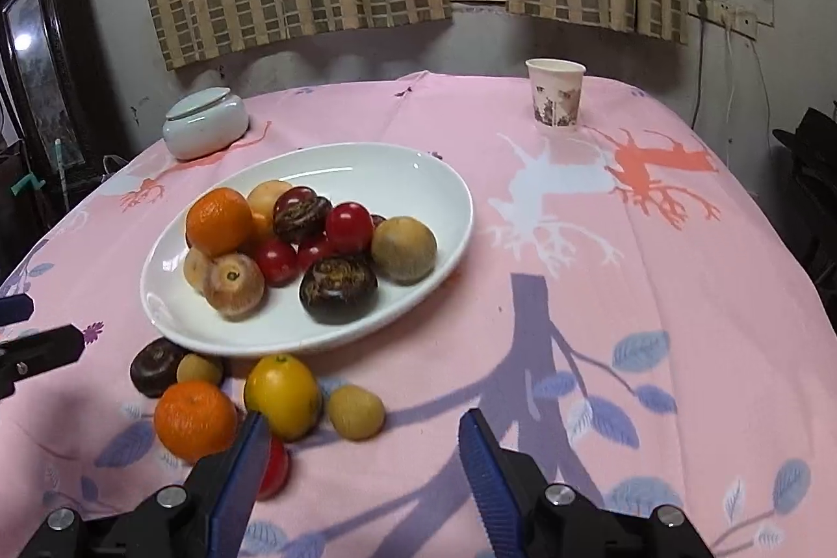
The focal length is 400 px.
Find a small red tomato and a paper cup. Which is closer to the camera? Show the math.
Small red tomato: pixel (275, 257), depth ~ 26.4 cm
Paper cup: pixel (557, 81), depth ~ 35.2 cm
Comparison: 26.4 < 35.2
Closer to the camera: small red tomato
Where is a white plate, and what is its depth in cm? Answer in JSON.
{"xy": [395, 181], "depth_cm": 33.3}
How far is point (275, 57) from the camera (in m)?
1.035
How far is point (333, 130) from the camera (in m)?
0.481
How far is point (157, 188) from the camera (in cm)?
47.2
